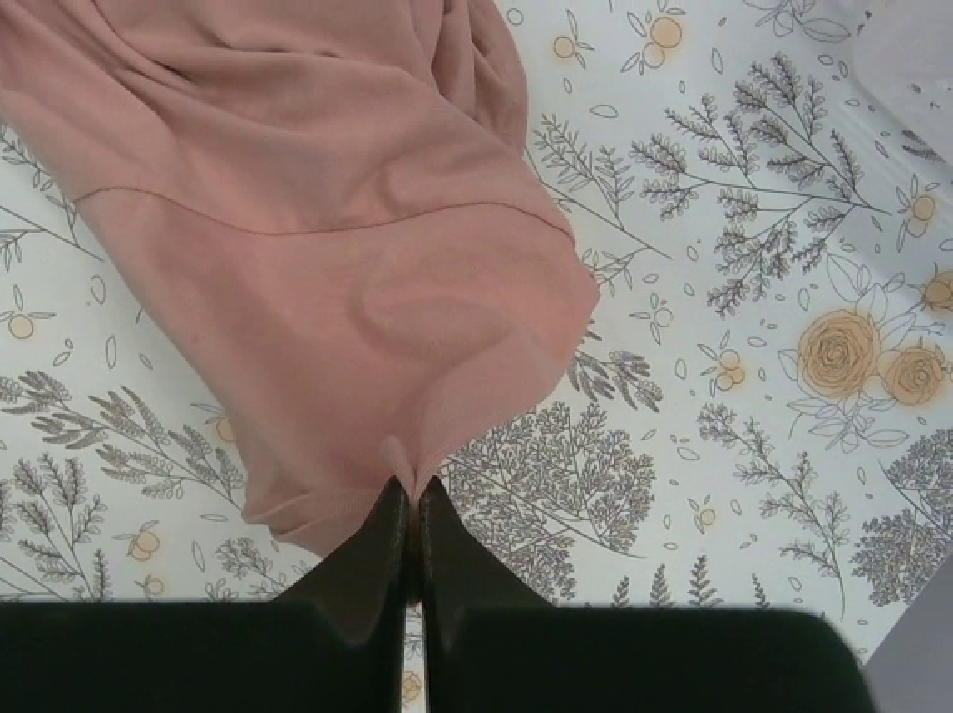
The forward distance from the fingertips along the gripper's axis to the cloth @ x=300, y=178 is 4.7 inches.
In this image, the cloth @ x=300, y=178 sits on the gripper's left.
